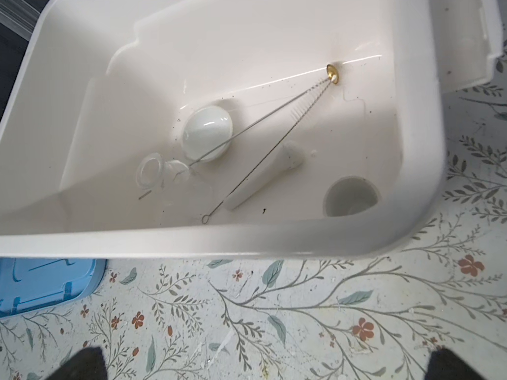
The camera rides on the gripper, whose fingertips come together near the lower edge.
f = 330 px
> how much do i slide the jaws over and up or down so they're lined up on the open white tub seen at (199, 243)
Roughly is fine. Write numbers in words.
three centimetres left; zero centimetres up
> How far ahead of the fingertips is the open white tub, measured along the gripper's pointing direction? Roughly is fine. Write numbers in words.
five centimetres
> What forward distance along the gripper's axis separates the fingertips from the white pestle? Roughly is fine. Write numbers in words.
twenty-four centimetres
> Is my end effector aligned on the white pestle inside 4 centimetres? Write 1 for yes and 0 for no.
0
